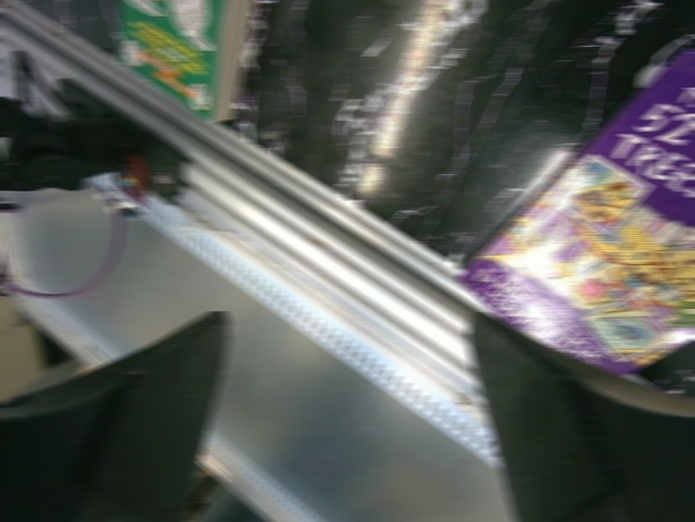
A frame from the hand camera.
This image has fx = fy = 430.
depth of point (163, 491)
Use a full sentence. The camera sees point (163, 491) at a depth of 10.0 cm.
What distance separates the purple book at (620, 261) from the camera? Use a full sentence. The purple book at (620, 261) appears at a camera distance of 27.4 cm.
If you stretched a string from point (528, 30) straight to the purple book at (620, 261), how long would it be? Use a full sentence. Going straight from point (528, 30) to the purple book at (620, 261) covers 15.9 cm.
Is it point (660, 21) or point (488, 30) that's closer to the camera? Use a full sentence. Comparing point (660, 21) and point (488, 30), the smaller distance from the camera belongs to point (660, 21).
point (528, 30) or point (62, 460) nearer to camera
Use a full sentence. Point (528, 30) and point (62, 460) differ in depth, and the closer of them is point (62, 460).
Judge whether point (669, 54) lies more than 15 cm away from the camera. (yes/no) yes
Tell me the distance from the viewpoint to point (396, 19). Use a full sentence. From the lens, point (396, 19) is about 30.0 cm away.
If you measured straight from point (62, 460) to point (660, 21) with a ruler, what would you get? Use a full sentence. The distance separating point (62, 460) and point (660, 21) is roughly 32.2 cm.
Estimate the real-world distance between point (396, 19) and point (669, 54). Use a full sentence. The real-world distance between point (396, 19) and point (669, 54) is approximately 17.0 cm.
